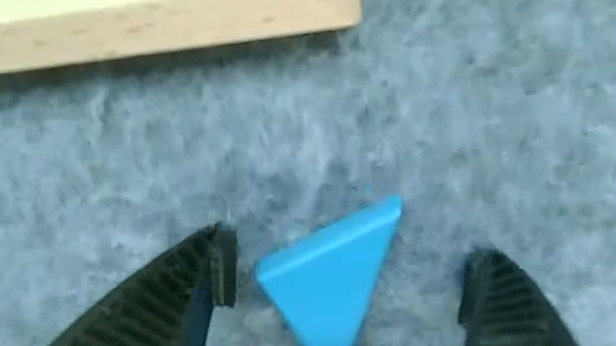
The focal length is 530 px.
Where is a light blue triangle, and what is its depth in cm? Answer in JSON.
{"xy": [333, 279], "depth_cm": 11.0}
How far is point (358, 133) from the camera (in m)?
0.107
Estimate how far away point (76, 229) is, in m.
0.121
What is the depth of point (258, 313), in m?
0.123
